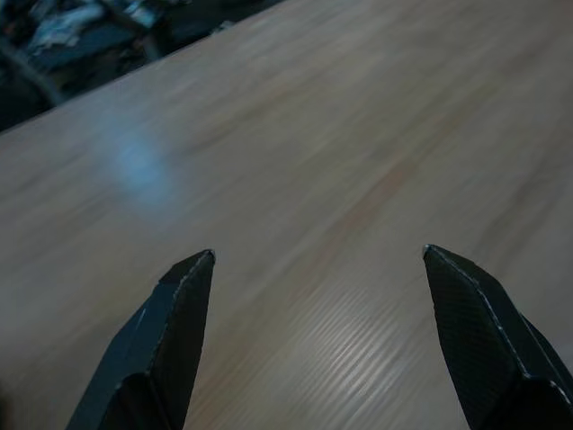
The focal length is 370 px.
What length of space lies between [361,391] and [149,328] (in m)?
0.165

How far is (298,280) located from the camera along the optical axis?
25.5 cm

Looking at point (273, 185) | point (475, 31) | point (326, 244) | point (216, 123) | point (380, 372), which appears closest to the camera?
point (380, 372)

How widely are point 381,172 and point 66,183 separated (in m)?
0.311

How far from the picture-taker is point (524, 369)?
6.2 cm

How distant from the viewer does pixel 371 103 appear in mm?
385

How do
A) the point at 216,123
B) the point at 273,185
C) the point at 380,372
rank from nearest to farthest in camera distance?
1. the point at 380,372
2. the point at 273,185
3. the point at 216,123

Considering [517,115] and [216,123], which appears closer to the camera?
[517,115]

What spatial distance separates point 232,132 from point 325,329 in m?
0.239

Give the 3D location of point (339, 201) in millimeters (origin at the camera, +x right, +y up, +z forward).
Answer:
(43, 12, 299)

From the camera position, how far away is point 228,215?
0.306 m

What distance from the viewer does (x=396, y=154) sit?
0.326 metres

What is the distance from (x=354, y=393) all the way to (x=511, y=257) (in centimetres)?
13.2

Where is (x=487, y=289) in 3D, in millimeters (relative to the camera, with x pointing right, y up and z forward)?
(44, -16, 80)

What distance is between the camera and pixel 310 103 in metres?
0.404

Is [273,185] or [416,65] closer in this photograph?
[273,185]

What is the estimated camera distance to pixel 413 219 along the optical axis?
0.273m

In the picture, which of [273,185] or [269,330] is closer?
[269,330]

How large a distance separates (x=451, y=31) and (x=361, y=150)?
27.1 centimetres

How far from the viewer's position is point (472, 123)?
0.337 metres

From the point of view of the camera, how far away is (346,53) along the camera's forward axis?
0.475m

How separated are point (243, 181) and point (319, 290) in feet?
0.434

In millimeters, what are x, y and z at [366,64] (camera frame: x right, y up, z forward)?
(98, 186, 447)
